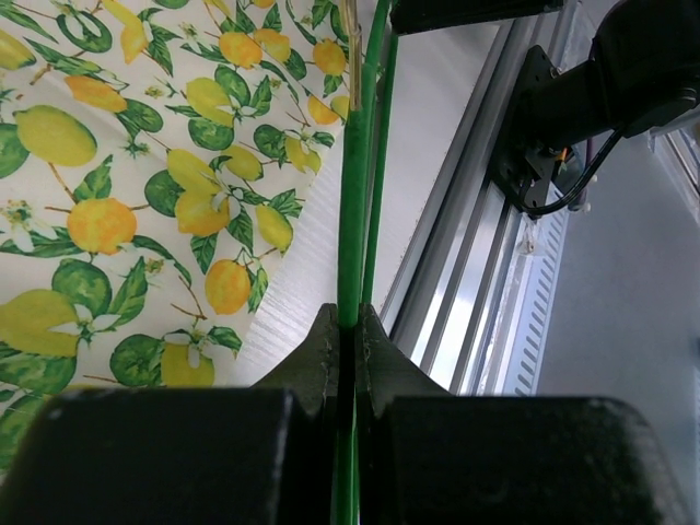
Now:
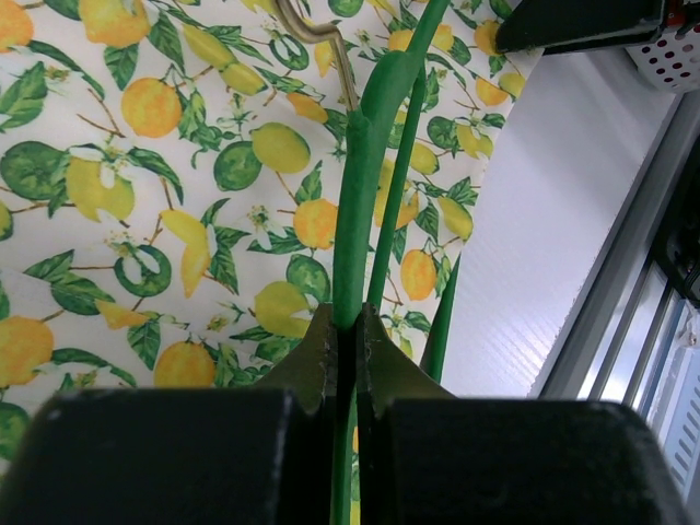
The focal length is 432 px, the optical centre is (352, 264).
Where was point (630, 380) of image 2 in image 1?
[478, 291]
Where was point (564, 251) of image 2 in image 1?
[405, 182]
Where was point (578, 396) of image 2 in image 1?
[429, 313]
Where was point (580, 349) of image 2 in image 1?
[428, 271]
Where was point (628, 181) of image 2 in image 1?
[462, 111]
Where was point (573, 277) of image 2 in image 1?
[416, 206]
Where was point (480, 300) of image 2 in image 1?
[322, 238]
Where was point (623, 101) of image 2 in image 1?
[451, 35]
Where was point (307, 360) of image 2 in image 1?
on the gripper
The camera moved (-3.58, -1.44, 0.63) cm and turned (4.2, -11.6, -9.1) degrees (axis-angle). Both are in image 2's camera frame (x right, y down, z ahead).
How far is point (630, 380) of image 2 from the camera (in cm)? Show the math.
Match in image 1: (478, 291)
Lens distortion: too large to triangulate
Depth ≈ 25.9 cm
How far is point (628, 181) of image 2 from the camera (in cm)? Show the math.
Match in image 1: (462, 111)
Lens distortion: too large to triangulate
Depth ≈ 31.6 cm
